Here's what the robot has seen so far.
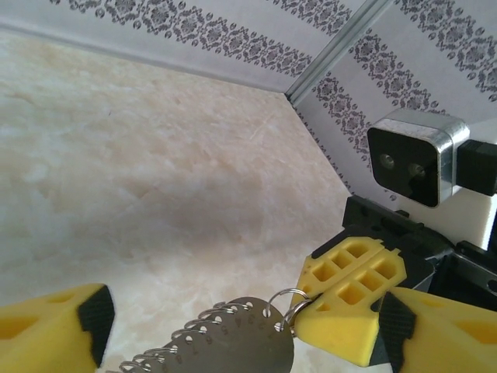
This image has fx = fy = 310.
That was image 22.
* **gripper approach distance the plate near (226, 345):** 1.4 centimetres
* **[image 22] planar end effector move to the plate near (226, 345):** left 0.8 centimetres / down 4.0 centimetres
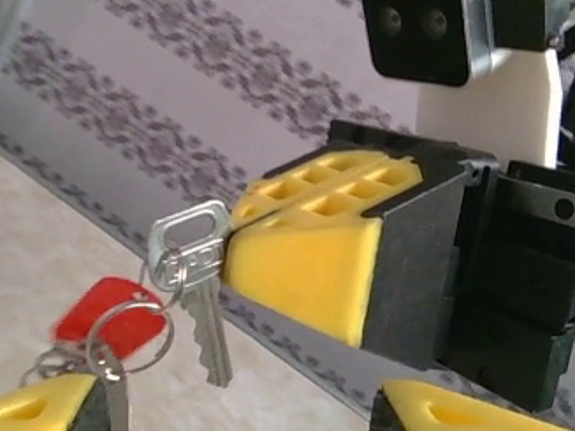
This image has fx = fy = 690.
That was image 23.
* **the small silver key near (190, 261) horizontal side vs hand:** left
